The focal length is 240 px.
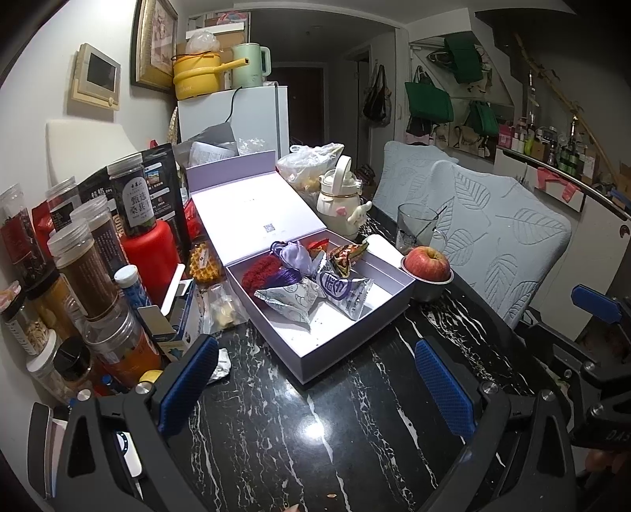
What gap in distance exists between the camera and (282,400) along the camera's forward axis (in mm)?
257

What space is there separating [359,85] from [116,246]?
331.9 centimetres

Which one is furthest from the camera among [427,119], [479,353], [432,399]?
[427,119]

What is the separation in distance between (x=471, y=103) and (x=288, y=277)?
8.577ft

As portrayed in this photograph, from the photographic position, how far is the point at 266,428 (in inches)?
8.87

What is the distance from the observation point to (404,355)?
30.7cm

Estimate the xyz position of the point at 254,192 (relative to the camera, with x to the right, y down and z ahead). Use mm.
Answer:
(-132, -163, 508)

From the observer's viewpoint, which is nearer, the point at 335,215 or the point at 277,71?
the point at 335,215

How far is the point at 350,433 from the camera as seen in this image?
0.220 m

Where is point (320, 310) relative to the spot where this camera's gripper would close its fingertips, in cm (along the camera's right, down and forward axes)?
(1.1, 3.5, 25.1)

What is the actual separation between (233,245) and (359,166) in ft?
9.822

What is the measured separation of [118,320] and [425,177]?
995mm

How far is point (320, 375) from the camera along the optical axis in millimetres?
287

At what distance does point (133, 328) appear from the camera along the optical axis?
0.225 metres

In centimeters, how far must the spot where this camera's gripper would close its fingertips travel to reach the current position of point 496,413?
10.0

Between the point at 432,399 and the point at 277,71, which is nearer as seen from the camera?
the point at 432,399

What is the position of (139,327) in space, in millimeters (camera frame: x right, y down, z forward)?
(-219, 76, 239)

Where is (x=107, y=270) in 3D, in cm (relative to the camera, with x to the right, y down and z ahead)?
(-24.6, 0.5, 21.0)

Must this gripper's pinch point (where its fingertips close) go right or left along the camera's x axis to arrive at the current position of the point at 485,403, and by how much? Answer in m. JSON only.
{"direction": "right", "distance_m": 0.057}

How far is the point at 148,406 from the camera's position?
56 millimetres

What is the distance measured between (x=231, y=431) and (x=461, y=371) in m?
0.255

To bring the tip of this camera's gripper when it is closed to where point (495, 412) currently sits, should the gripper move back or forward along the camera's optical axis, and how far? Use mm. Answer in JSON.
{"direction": "back", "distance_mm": 82}

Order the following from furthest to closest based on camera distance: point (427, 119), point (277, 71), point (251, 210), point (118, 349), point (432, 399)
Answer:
point (277, 71), point (427, 119), point (251, 210), point (432, 399), point (118, 349)

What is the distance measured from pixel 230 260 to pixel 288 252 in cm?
10.2

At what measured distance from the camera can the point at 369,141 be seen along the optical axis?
238.1cm

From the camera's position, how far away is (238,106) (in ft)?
2.850
